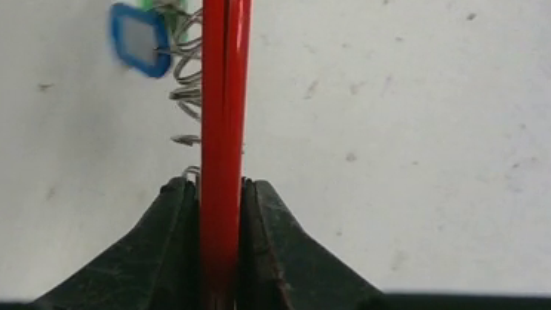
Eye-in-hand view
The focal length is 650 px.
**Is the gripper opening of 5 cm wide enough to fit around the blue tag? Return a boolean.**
True

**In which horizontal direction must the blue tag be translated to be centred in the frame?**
Right

